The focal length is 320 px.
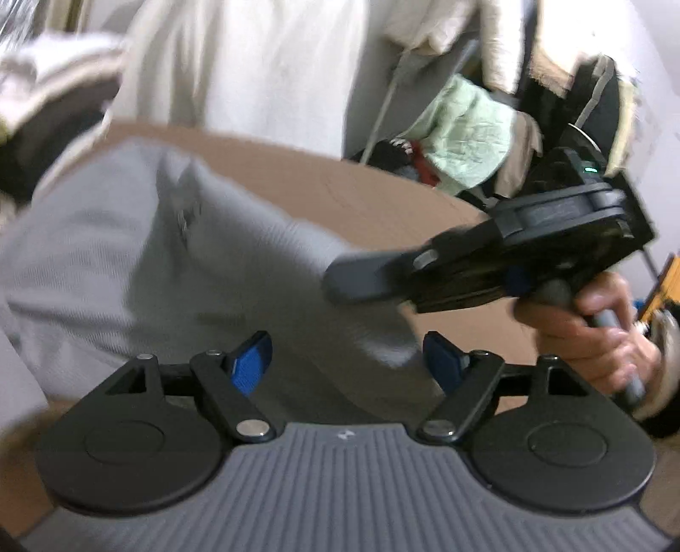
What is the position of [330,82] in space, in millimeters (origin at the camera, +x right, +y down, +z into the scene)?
(-46, -606, 865)

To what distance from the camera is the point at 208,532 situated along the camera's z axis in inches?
1.37

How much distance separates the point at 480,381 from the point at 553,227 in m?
0.085

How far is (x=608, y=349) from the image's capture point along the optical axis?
0.430 feet

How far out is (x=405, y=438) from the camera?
0.061 m

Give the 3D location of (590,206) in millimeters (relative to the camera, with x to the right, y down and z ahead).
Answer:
(120, -35, 120)

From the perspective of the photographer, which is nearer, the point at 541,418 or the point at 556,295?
the point at 541,418

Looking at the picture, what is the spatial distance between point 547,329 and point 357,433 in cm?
15.1

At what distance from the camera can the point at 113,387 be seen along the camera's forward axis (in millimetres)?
73

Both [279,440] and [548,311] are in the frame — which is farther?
[548,311]

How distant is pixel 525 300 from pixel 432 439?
5.67 inches

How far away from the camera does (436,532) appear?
0.037 meters

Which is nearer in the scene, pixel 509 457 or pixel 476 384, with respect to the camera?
pixel 509 457

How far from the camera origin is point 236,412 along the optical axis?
0.227 ft

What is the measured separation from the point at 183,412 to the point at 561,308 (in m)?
0.188

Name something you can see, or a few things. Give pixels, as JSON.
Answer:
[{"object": "pale grey waffle-knit garment", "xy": [178, 263]}, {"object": "brown table", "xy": [382, 199]}]

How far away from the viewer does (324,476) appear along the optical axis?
0.166ft

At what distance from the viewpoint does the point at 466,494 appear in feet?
0.143
